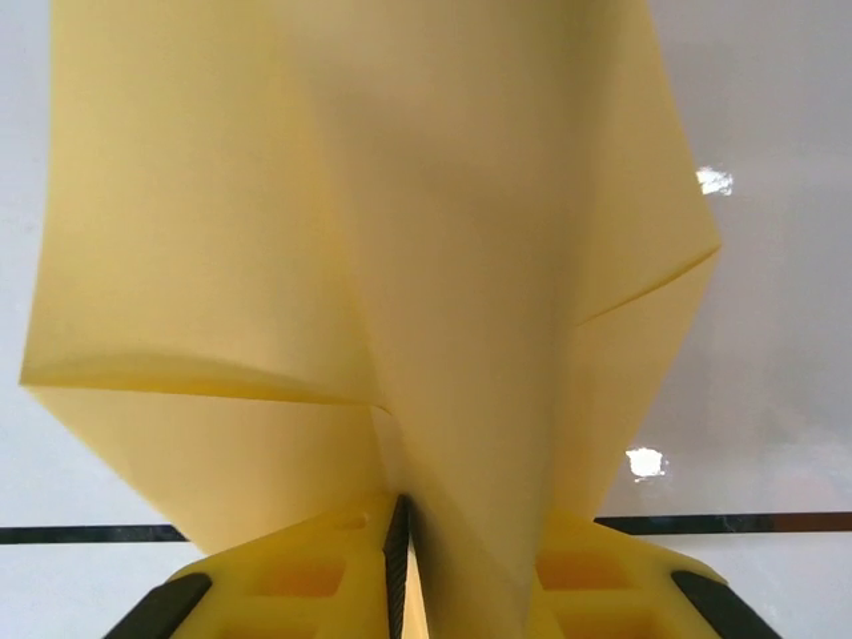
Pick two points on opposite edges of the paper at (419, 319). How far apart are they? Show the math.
Real span ≈ 10.5 cm
Endpoints: (32, 319), (688, 319)
Span in pixels = 688 - 32 = 656 px
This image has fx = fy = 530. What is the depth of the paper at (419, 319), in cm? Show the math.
Distance = focal length * real span / span in pixels = 530 * 10.5 / 656 = 8.5 cm
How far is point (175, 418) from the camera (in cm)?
8.8
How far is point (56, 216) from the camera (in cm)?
8.0
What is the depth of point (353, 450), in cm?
8.6
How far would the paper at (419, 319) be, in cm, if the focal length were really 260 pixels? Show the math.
Distance = focal length * real span / span in pixels = 260 * 10.5 / 656 = 4.2 cm
